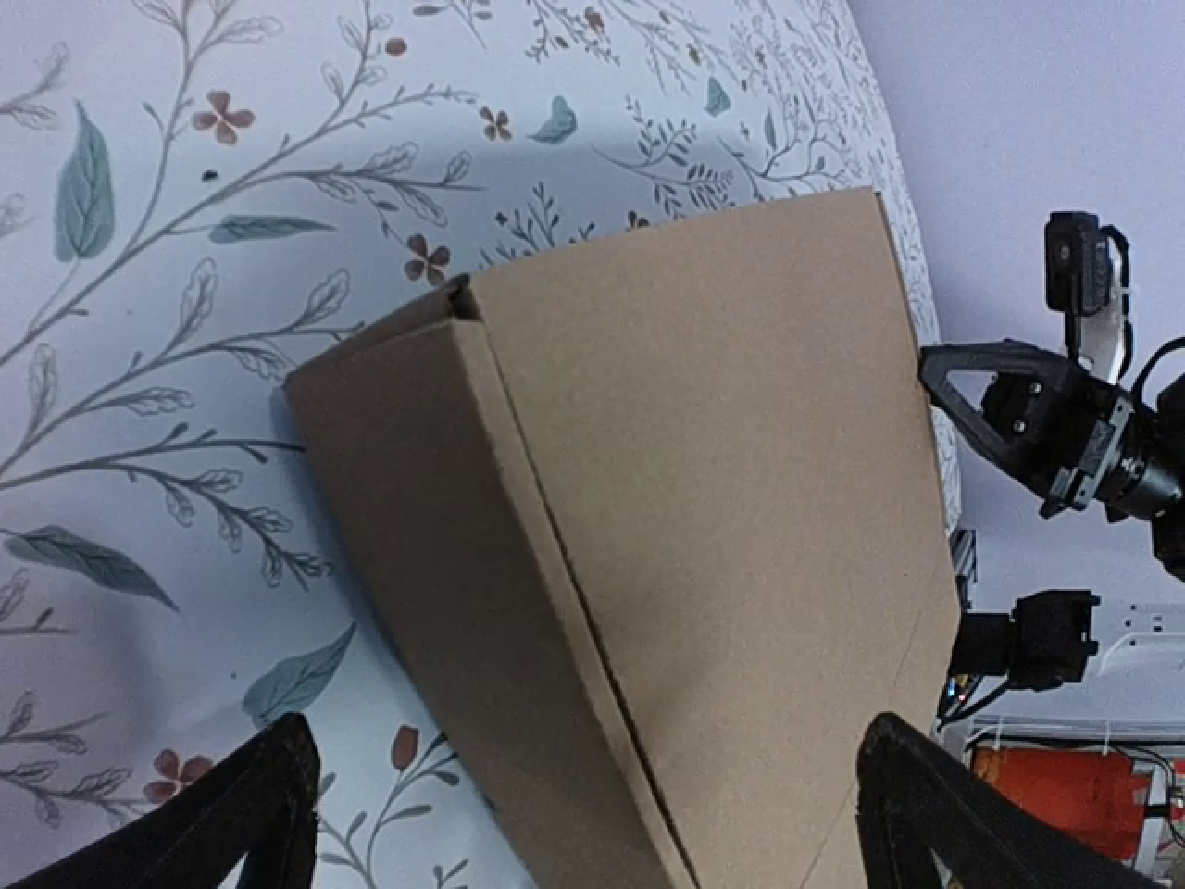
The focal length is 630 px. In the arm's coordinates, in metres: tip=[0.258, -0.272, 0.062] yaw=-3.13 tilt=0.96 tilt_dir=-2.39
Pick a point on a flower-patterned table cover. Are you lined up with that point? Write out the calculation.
Flower-patterned table cover: at (236, 176)
Spot straight below the gripper: (514, 736)
Error right in the picture: about -0.049 m
Error up in the picture: about 0.111 m
Picture right, in the arm's axes = (cos(yaw), sin(yaw)) = (cos(-3.13), sin(-3.13)) = (-1.000, -0.012)
Picture up, in the arm's axes = (-sin(yaw), cos(yaw)) = (0.012, -1.000)
Move = error right * picture right + error up * picture up = -0.049 * (-1.000, -0.012) + 0.111 * (0.012, -1.000) = (0.050, -0.110) m
Target = tip + move = (0.258, -0.272) + (0.050, -0.110) = (0.308, -0.382) m
Distance to move = sqrt(0.050^2 + (-0.110)^2) = 0.121 m
Lined up (within 0.02 m)? 0.121 >= 0.02, so no
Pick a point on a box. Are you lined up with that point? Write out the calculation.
Box: at (626, 471)
Spot straight below the gripper: (514, 736)
Error right in the picture: about 0.007 m
Error up in the picture: about 0.048 m
Picture right, in the arm's axes = (cos(yaw), sin(yaw)) = (cos(-3.13), sin(-3.13)) = (-1.000, -0.012)
Picture up, in the arm's axes = (-sin(yaw), cos(yaw)) = (0.012, -1.000)
Move = error right * picture right + error up * picture up = 0.007 * (-1.000, -0.012) + 0.048 * (0.012, -1.000) = (-0.006, -0.048) m
Target = tip + move = (0.258, -0.272) + (-0.006, -0.048) = (0.252, -0.320) m
Distance to move = sqrt((-0.006)^2 + (-0.048)^2) = 0.048 m
Lined up (within 0.02 m)? 0.048 >= 0.02, so no
